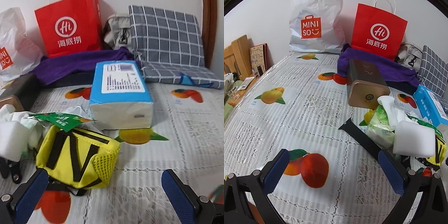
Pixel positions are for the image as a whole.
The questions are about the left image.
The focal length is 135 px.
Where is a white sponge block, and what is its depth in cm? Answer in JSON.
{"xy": [6, 139], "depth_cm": 13.8}
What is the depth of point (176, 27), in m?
0.31
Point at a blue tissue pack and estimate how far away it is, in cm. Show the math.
Position in the image: (120, 95)
Endpoints: (90, 97), (150, 93)
Apparent size = sqrt((150 - 90)**2 + (97 - 93)**2) = 60 px
Real size ~ 8.6 cm
Distance = focal length * real size / apparent size = 135 * 8.6 / 60 = 19.4 cm
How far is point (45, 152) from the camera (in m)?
0.17
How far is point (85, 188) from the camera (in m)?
0.15
